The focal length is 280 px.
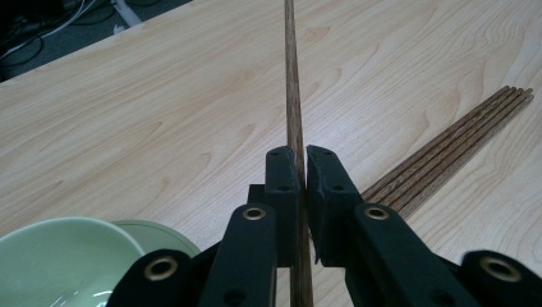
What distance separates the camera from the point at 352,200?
78 millimetres

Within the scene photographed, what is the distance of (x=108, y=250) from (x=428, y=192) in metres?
0.227

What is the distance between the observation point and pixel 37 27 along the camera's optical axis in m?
1.451

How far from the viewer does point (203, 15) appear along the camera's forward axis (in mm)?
367

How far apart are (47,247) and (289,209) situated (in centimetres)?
15.5

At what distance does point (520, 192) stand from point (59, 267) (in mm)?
329

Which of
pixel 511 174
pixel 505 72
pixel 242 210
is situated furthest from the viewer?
pixel 505 72

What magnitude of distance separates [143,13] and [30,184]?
1547mm

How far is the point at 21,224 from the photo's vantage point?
22.1 cm

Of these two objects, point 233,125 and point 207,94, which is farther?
point 207,94

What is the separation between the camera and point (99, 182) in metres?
0.239

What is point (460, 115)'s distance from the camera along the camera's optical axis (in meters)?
0.259

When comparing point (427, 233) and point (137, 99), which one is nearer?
point (427, 233)

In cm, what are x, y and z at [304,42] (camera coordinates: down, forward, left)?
(-13.1, 32.8, -4.0)

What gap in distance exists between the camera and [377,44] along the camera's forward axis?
1.052ft

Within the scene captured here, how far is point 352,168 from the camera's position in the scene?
0.771ft

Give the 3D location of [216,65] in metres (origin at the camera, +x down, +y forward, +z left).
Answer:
(-0.099, 0.313, 0.062)

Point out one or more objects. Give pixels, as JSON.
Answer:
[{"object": "stick", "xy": [294, 90]}]
